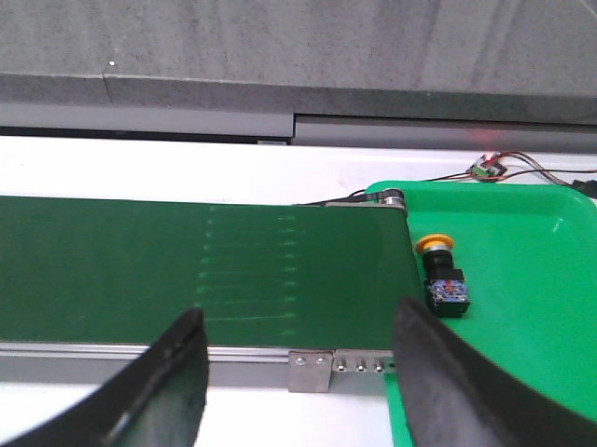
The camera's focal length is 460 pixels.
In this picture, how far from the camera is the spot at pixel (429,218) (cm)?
approx. 52.3 centimetres
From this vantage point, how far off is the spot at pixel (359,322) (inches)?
approx. 14.0 inches
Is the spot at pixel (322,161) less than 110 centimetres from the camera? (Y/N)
Y
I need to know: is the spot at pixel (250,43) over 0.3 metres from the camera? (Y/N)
Y
